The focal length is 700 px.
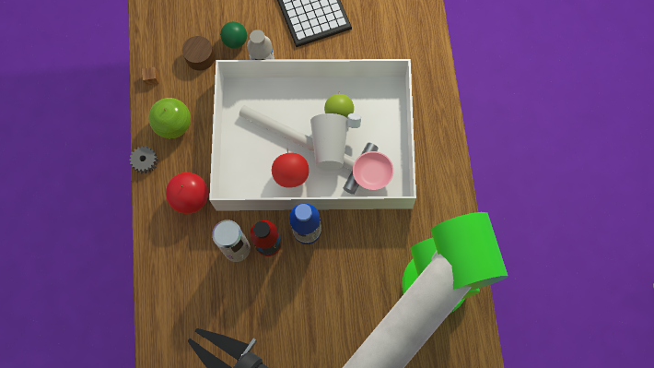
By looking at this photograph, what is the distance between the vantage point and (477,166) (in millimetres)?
2264

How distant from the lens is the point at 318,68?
1.48m

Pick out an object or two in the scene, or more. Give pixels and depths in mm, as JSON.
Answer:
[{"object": "cylinder", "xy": [198, 53], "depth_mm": 1502}, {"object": "gear", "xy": [143, 155], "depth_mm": 1452}, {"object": "bottle", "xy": [265, 238], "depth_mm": 1306}]

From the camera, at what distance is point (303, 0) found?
155.8 cm

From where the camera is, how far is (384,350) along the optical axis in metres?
1.08

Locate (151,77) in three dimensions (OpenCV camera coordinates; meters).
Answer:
(-0.369, -0.225, 1.498)

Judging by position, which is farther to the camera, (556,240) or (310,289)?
(556,240)

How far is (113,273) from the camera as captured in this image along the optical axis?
7.170 feet

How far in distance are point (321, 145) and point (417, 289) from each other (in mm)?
416

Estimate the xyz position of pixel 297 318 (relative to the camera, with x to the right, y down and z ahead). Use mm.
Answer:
(-56, 262, 1362)

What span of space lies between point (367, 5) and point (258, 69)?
29.6cm

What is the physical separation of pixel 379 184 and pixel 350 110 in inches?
6.57

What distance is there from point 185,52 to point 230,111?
0.516 feet

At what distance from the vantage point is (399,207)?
141.2 centimetres

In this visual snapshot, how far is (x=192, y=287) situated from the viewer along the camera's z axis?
54.56 inches

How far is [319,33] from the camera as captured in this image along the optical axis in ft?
5.04
